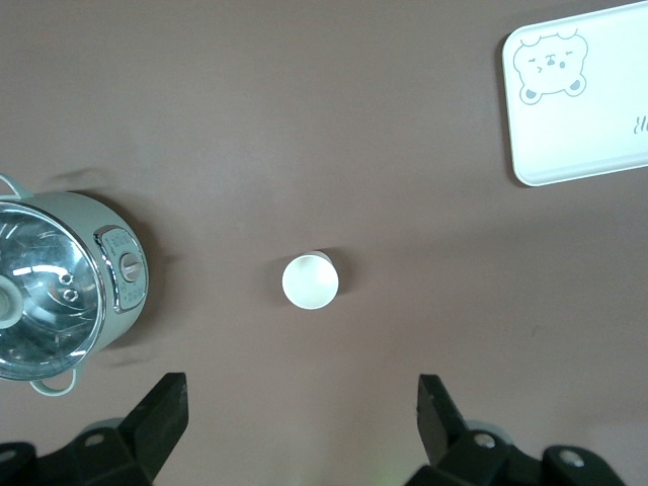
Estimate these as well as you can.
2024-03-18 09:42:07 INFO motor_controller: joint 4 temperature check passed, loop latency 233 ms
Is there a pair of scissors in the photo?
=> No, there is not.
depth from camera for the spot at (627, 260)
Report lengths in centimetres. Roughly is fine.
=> 60
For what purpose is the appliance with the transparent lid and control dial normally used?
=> Cooking food
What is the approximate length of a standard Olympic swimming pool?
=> A standard Olympic swimming pool is 50 metres long.
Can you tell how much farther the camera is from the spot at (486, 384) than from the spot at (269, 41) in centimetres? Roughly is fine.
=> 9
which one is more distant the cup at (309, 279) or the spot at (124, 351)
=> spot at (124, 351)
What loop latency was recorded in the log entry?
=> 233 ms
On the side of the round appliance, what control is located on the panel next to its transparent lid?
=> Dial
